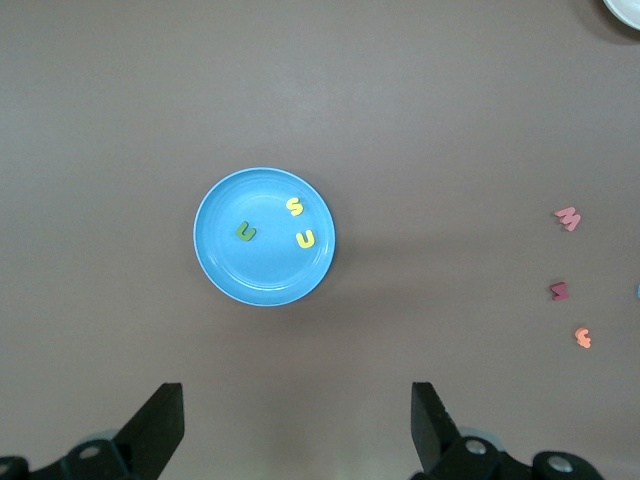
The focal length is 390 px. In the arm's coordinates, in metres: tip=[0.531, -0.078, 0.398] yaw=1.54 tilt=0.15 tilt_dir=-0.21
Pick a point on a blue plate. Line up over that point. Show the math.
Blue plate: at (265, 242)
Spot straight below the gripper: (323, 224)
Offset right in the picture ≈ -0.083 m
Offset up in the picture ≈ -0.027 m
Picture right, in the arm's axes = (cos(yaw), sin(yaw)) = (cos(1.54), sin(1.54)) = (0.031, 1.000)
Picture up, in the arm's axes = (-sin(yaw), cos(yaw)) = (-1.000, 0.031)
Move = offset right × picture right + offset up × picture up = -0.083 × (0.031, 1.000) + (-0.027) × (-1.000, 0.031) = (0.024, -0.084) m
Target = tip + move = (0.531, -0.078) + (0.024, -0.084) = (0.555, -0.162) m
Length of the move = √(0.024² + (-0.084)²) = 0.087 m
Lined up to begin with (within 0.02 m)? 0.087 ≥ 0.02, so no
